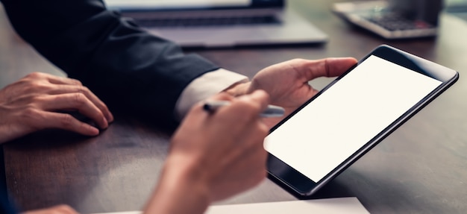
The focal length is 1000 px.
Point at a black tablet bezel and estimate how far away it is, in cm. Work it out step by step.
Location: (388, 55)
Opposite edges: (282, 185), (434, 63)
Size in the image = sqrt((434 - 282)**2 + (185 - 63)**2) = 195 px
Physical size ~ 19.5 cm
Distance = focal length * physical size / size in the image = 1000 * 19.5 / 195 = 100.0 cm
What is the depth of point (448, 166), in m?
1.041
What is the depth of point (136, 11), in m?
1.571
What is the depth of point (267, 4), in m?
1.616
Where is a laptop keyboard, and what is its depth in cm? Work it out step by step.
Location: (208, 21)
Opposite edges: (136, 23), (278, 20)
Size in the image = sqrt((278 - 136)**2 + (23 - 20)**2) = 142 px
Physical size ~ 22.3 cm
Distance = focal length * physical size / size in the image = 1000 * 22.3 / 142 = 157.0 cm
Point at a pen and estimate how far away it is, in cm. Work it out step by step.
Location: (264, 114)
Opposite edges: (203, 105), (284, 112)
Size in the image = sqrt((284 - 203)**2 + (112 - 105)**2) = 81 px
Physical size ~ 7.3 cm
Distance = focal length * physical size / size in the image = 1000 * 7.3 / 81 = 90.1 cm
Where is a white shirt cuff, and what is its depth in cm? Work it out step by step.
Location: (206, 89)
Opposite edges: (175, 106), (237, 73)
Size in the image = sqrt((237 - 175)**2 + (106 - 73)**2) = 70 px
Physical size ~ 8.2 cm
Distance = focal length * physical size / size in the image = 1000 * 8.2 / 70 = 117.1 cm
